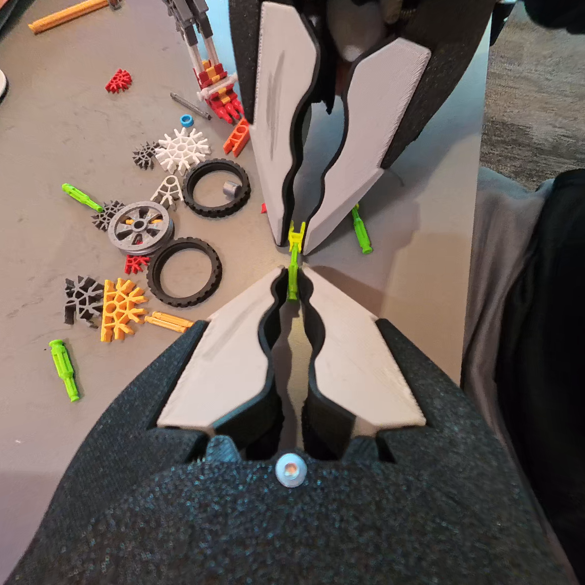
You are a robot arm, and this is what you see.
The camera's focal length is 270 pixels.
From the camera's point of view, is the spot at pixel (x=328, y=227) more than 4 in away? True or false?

true

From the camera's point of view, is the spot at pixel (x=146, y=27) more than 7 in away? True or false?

true

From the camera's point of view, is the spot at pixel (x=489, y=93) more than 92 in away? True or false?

false

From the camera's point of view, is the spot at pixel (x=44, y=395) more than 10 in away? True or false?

false

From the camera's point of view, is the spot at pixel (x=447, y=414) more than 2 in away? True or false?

true

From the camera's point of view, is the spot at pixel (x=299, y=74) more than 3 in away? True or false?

true

